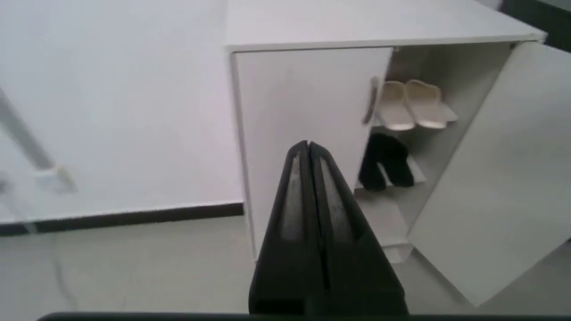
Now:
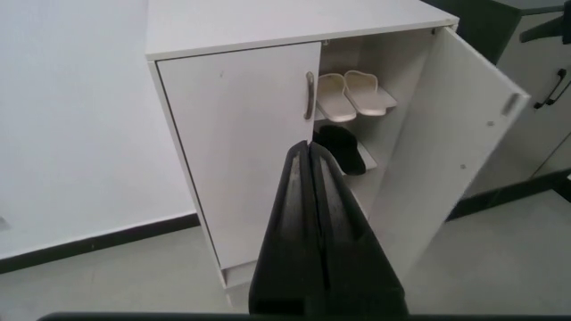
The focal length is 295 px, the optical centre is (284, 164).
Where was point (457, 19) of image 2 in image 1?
[543, 34]
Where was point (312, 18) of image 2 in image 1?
[386, 24]
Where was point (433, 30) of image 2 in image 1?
[511, 45]
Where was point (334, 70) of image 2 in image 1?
[395, 78]
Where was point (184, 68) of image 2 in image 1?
[258, 62]
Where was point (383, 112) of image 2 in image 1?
[442, 125]
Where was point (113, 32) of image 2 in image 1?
[191, 24]
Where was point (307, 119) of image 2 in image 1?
[364, 123]
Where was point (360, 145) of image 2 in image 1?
[411, 158]
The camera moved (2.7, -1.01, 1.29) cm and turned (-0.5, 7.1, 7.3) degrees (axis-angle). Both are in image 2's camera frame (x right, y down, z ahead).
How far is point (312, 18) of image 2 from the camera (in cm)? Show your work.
In image 1: (386, 24)
Lens distortion: small
With the camera's turn undone = (386, 24) rotated by (0.5, -7.1, -7.3) degrees = (329, 16)
Shift in x = 329 - 312 = 17 px
Pixels from centre = 329 - 284 = 45 px
Depth = (focal length * move right - pixels from centre * move ahead) / shift = (295 * 2.7 - 45 * 1.29) / 17 = (796.5 - 58.05) / 17 = 738.45 / 17 = 43.4 cm
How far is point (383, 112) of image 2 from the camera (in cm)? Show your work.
In image 1: (442, 125)
Lens distortion: small
With the camera's turn undone = (442, 125) rotated by (0.5, -7.1, -7.3) degrees = (392, 108)
Shift in x = 392 - 383 = 9 px, too small to triangulate
Depth ≈ 59.1 cm
